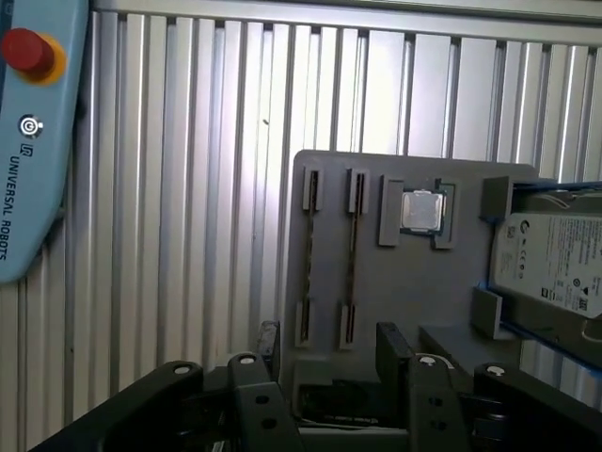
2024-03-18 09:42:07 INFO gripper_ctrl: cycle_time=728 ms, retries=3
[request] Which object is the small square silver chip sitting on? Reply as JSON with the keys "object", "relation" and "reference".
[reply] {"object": "small square silver chip", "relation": "on", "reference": "grey fixture plate"}
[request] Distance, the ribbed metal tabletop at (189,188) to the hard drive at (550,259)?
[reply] In the real scene, the ribbed metal tabletop at (189,188) and the hard drive at (550,259) are separated by 27.5cm, point to point.
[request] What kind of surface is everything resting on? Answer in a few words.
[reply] A ridged silver metal surface
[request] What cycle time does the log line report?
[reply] The log line reports a cycle time of 728 ms.
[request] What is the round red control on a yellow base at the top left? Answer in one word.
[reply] Button
